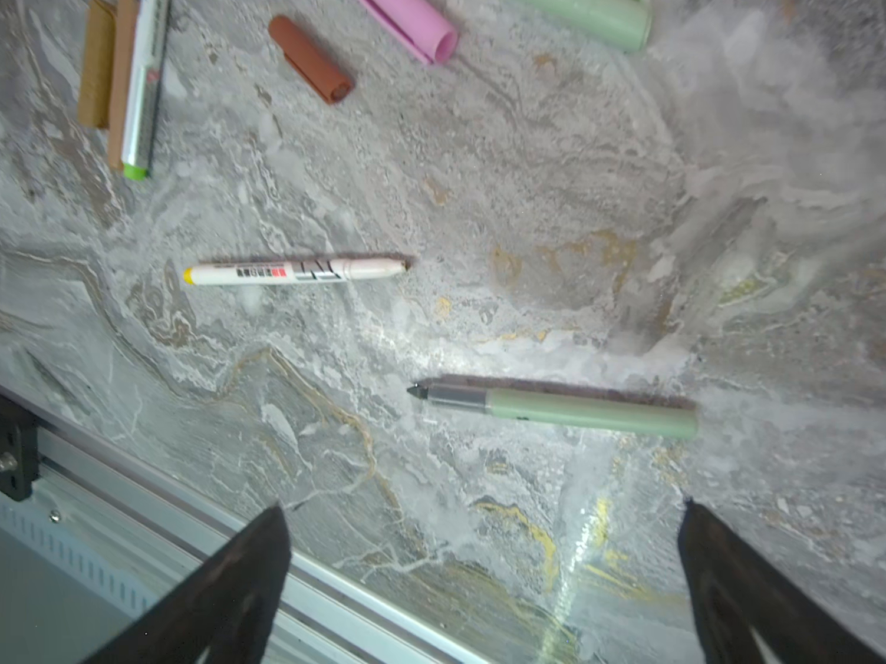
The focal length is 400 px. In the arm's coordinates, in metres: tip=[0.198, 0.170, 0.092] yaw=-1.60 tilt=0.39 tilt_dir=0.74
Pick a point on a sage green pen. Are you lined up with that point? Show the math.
Sage green pen: pixel (519, 405)
Where the gripper would land: (526, 393)
Offset right in the picture ≈ -0.003 m
Offset up in the picture ≈ -0.004 m
Picture right, in the arm's axes = (cos(yaw), sin(yaw)) = (cos(-1.60), sin(-1.60)) = (-0.029, -1.000)
Picture up, in the arm's axes = (-sin(yaw), cos(yaw)) = (1.000, -0.029)
Move = offset right × picture right + offset up × picture up = -0.003 × (-0.029, -1.000) + (-0.004) × (1.000, -0.029) = (-0.004, 0.003) m
New position = tip + move = (0.198, 0.170) + (-0.004, 0.003) = (0.194, 0.173) m
Length of the move = √((-0.004)² + 0.003²) = 0.005 m
Lined up (within 0.02 m)? 0.005 < 0.02, so yes
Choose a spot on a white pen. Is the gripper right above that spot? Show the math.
White pen: pixel (333, 270)
Where the gripper would land: (526, 393)
Offset right in the picture ≈ -0.090 m
Offset up in the picture ≈ 0.046 m
Picture right, in the arm's axes = (cos(yaw), sin(yaw)) = (cos(-1.60), sin(-1.60)) = (-0.029, -1.000)
Picture up, in the arm's axes = (-sin(yaw), cos(yaw)) = (1.000, -0.029)
Move = offset right × picture right + offset up × picture up = -0.090 × (-0.029, -1.000) + 0.046 × (1.000, -0.029) = (0.049, 0.089) m
New position = tip + move = (0.198, 0.170) + (0.049, 0.089) = (0.247, 0.259) m
Length of the move = √(0.049² + 0.089²) = 0.102 m
Lined up (within 0.02 m)? 0.102 ≥ 0.02, so no
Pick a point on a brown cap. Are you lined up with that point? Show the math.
Brown cap: pixel (306, 58)
Where the gripper would land: (526, 393)
Offset right in the picture ≈ -0.096 m
Offset up in the picture ≈ 0.130 m
Picture right, in the arm's axes = (cos(yaw), sin(yaw)) = (cos(-1.60), sin(-1.60)) = (-0.029, -1.000)
Picture up, in the arm's axes = (-sin(yaw), cos(yaw)) = (1.000, -0.029)
Move = offset right × picture right + offset up × picture up = -0.096 × (-0.029, -1.000) + 0.130 × (1.000, -0.029) = (0.133, 0.092) m
New position = tip + move = (0.198, 0.170) + (0.133, 0.092) = (0.331, 0.262) m
Length of the move = √(0.133² + 0.092²) = 0.162 m
Lined up (within 0.02 m)? 0.162 ≥ 0.02, so no
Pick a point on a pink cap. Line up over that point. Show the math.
Pink cap: pixel (397, 5)
Where the gripper would land: (526, 393)
Offset right in the picture ≈ -0.052 m
Offset up in the picture ≈ 0.144 m
Picture right, in the arm's axes = (cos(yaw), sin(yaw)) = (cos(-1.60), sin(-1.60)) = (-0.029, -1.000)
Picture up, in the arm's axes = (-sin(yaw), cos(yaw)) = (1.000, -0.029)
Move = offset right × picture right + offset up × picture up = -0.052 × (-0.029, -1.000) + 0.144 × (1.000, -0.029) = (0.146, 0.048) m
New position = tip + move = (0.198, 0.170) + (0.146, 0.048) = (0.344, 0.218) m
Length of the move = √(0.146² + 0.048²) = 0.154 m
Already lined up (within 0.02 m)? 0.154 ≥ 0.02, so no
